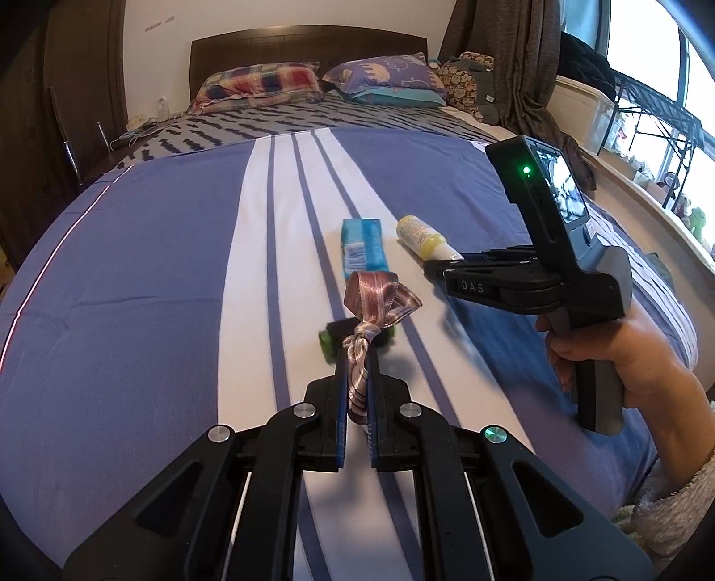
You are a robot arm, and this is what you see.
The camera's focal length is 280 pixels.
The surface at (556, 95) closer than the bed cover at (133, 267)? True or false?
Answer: False
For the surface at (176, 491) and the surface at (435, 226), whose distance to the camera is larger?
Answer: The surface at (435, 226)
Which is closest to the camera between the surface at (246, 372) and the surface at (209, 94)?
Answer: The surface at (246, 372)
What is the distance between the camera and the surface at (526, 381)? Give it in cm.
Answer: Approx. 18.2 cm
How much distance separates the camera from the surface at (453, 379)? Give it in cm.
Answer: Approx. 18.6 cm
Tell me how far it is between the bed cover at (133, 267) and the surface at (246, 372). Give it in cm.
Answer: Approx. 21.6 cm
